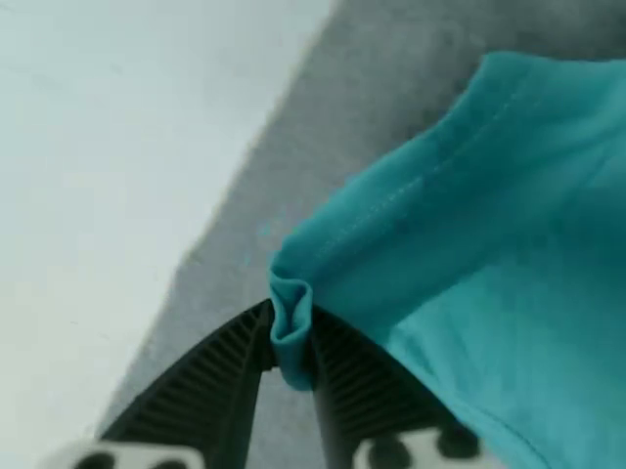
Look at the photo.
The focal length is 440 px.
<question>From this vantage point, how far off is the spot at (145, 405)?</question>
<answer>approx. 8.9 centimeters</answer>
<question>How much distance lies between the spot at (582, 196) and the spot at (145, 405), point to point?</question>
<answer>approx. 19.1 centimeters</answer>
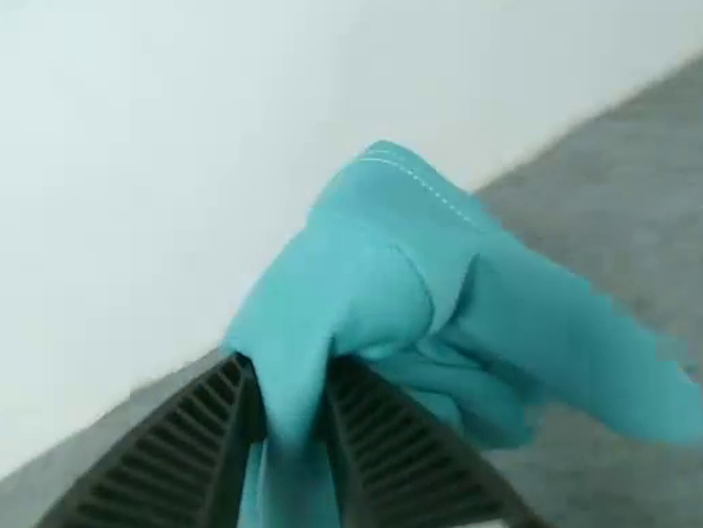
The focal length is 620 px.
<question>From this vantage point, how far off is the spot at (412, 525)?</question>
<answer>approx. 8.4 centimeters</answer>
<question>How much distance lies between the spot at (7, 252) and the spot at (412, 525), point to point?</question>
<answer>approx. 42.1 centimeters</answer>
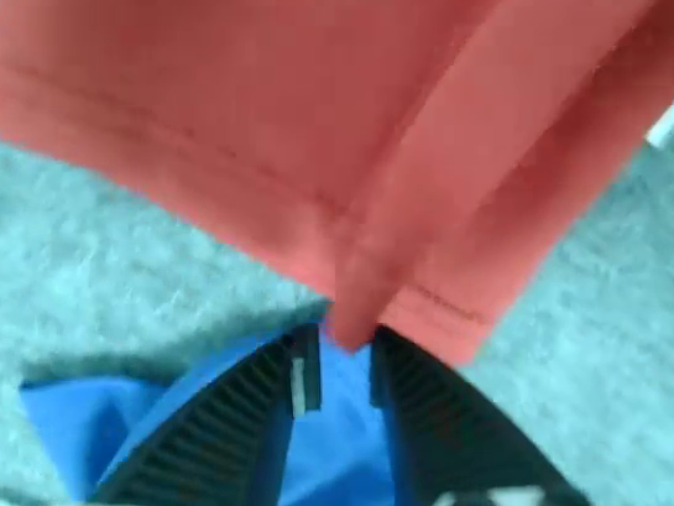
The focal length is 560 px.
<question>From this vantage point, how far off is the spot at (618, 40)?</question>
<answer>approx. 12.8 centimeters</answer>
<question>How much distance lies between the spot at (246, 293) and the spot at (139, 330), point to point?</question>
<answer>approx. 3.5 centimeters</answer>
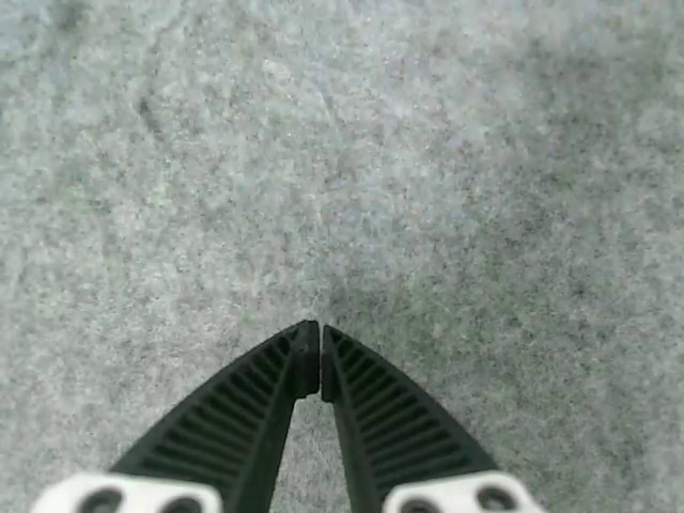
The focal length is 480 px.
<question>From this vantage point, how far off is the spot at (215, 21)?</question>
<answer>approx. 14.9 centimeters</answer>
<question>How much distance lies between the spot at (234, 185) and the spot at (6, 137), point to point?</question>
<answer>approx. 7.3 centimeters</answer>
